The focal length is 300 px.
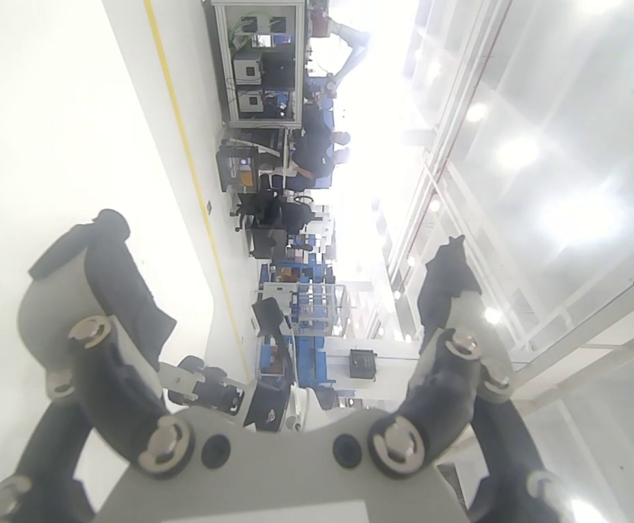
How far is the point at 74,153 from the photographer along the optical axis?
0.311 metres

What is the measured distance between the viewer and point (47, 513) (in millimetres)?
70

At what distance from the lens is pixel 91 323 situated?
0.274 ft

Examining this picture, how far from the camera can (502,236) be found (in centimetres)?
498.0

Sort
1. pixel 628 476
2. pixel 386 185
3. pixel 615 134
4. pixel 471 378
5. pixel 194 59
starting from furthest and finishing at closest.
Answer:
1. pixel 386 185
2. pixel 628 476
3. pixel 615 134
4. pixel 194 59
5. pixel 471 378

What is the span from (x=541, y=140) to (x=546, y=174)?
47.5cm

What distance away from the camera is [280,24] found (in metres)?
2.478

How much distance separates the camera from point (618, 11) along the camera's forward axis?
3.082 metres

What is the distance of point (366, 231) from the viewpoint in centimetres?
705.3

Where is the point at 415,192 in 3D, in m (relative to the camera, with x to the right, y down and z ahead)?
(2.095, -1.552, 6.769)

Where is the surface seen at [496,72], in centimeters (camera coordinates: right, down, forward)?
(278.8, -301.7, 483.7)

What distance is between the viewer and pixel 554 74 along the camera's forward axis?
3.912 meters

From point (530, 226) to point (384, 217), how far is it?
325.6cm

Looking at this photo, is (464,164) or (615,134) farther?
(464,164)

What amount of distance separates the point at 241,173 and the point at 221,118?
602 millimetres

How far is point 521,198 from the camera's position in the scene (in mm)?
4553

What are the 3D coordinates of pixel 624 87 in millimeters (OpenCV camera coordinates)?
(2943, -1702, 3095)

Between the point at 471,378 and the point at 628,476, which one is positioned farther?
the point at 628,476

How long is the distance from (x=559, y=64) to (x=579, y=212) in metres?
1.912

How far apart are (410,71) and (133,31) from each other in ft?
21.216

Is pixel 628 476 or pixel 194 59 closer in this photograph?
pixel 194 59

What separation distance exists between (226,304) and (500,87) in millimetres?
5191

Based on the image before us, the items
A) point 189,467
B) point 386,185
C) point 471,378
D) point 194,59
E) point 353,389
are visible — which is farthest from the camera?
point 386,185
